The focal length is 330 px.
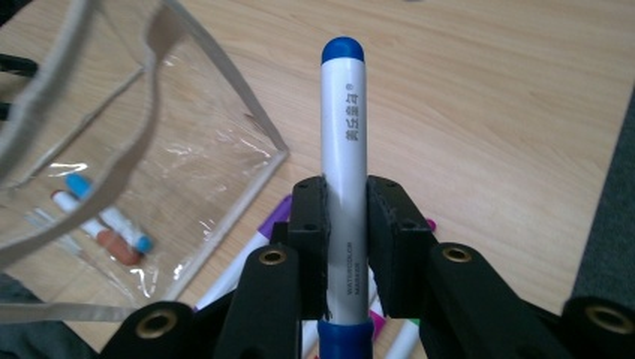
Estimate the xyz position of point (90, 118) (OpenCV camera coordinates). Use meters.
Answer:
(-0.274, -0.073, 0.391)

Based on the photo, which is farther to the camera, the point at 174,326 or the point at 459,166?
the point at 459,166

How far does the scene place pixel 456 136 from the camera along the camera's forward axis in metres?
0.32

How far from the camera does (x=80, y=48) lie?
134mm

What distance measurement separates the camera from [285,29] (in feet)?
1.35

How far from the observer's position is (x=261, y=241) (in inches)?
11.24

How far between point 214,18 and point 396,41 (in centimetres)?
24.6

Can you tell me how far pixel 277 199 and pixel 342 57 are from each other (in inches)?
8.59

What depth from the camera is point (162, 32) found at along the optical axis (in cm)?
18.0

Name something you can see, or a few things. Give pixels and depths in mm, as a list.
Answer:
- smooth white blue-capped marker (343, 150): 104 mm

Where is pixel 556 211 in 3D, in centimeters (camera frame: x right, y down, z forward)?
(20.3, 2.7, 27.4)

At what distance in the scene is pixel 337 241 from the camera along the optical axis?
100 millimetres

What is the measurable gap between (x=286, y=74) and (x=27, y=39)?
0.41 m

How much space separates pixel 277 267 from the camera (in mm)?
67

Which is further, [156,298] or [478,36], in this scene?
[478,36]

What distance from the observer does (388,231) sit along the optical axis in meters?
0.08

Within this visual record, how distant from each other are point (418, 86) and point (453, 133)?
0.07 meters

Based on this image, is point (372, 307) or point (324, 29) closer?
point (372, 307)
